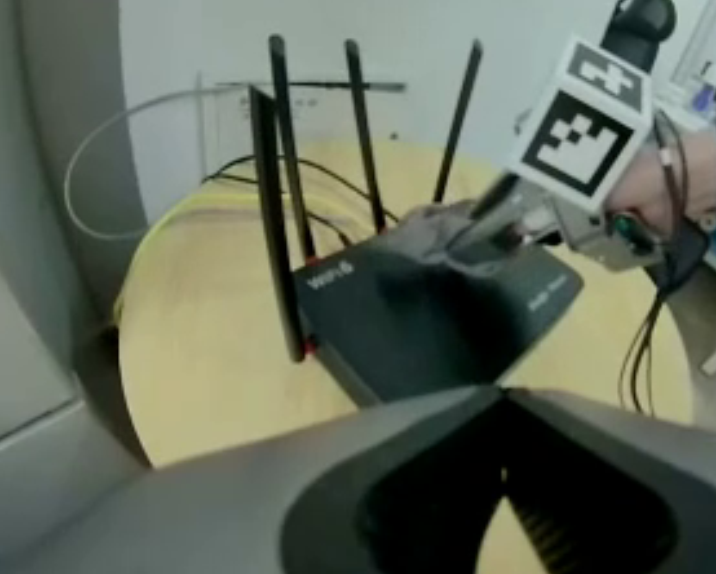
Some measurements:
The distance from the point at x=262, y=63 to the router at x=427, y=316 is 39.9 cm.
The distance between the lens and the router at x=427, y=316 is 31.2 cm.
The point at x=283, y=104 appears at a camera distance of 23.9 cm.
